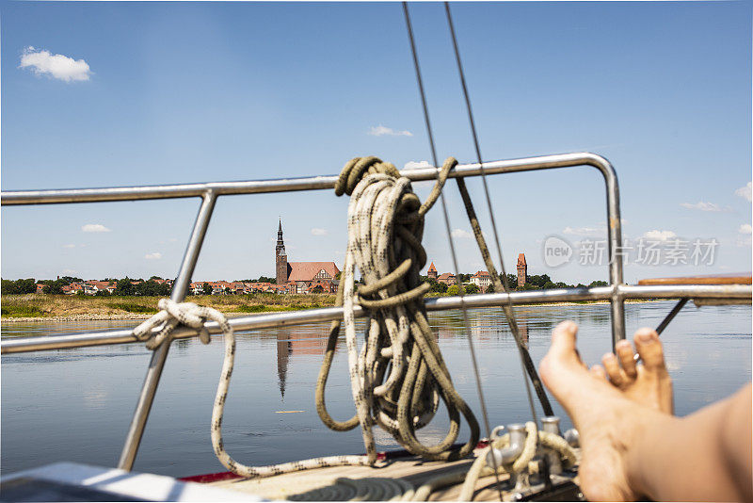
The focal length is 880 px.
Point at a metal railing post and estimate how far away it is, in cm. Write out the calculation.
Location: (165, 347)
Opposite edges: (123, 469), (210, 190)
Size in pixels = √((210 − 123)² + (469 − 190)²) = 292 px
Real size ≈ 56.6 cm
Depth = focal length × real size / size in pixels = 880 × 56.6 / 292 = 170.6 cm
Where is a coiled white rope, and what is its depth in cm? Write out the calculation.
Location: (393, 316)
Opposite edges: (374, 157), (410, 451)
Size in pixels = √((410 − 374)² + (451 − 157)²) = 296 px
Real size ≈ 61.9 cm
Depth = focal length × real size / size in pixels = 880 × 61.9 / 296 = 184.0 cm
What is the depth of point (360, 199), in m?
1.873
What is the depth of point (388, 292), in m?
1.842
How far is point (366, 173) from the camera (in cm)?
192.8
